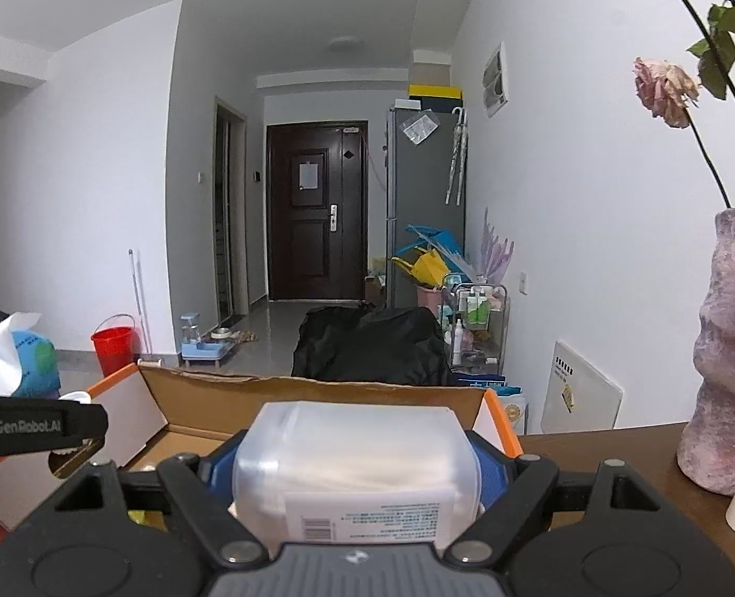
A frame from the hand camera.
Comparing how far the surface at (319, 163) and the surface at (437, 120) are from the camera, the farther is the surface at (319, 163).
Comparing how far the surface at (279, 79) and the surface at (641, 376) are from the camera, the nearer is the surface at (641, 376).
Depth comparison of the surface at (198, 221) and the surface at (293, 467): the farther is the surface at (198, 221).
A straight line from the surface at (198, 221) to the surface at (296, 305) would be 1.73 m long.
The actual distance between the surface at (641, 376) and the surface at (293, 467) is close to 0.90 m.
The surface at (296, 305) sits 4.31 m from the camera.
